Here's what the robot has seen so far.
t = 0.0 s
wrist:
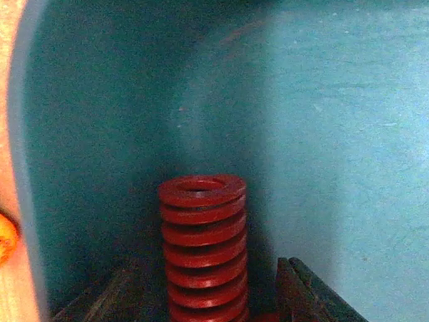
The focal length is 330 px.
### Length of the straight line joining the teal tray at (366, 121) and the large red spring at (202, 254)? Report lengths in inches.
2.6

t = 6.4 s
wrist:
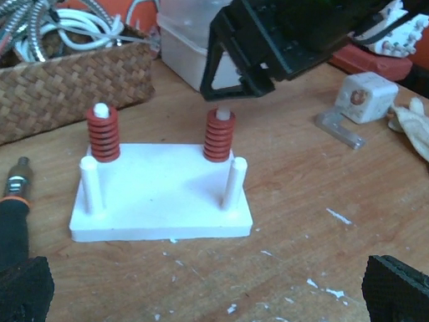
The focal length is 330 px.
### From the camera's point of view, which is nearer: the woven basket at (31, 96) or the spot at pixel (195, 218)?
spot at pixel (195, 218)

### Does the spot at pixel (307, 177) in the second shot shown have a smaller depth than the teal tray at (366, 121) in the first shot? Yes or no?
no

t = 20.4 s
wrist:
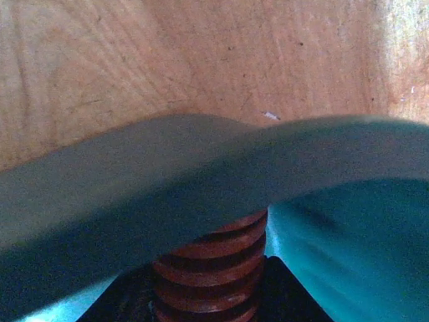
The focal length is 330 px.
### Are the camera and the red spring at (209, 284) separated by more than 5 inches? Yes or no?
no

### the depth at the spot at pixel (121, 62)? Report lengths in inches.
3.2

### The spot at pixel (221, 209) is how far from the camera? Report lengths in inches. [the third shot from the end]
3.9

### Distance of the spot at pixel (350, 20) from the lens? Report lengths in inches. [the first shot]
3.8

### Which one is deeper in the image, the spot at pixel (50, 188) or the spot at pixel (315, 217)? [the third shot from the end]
spot at pixel (315, 217)

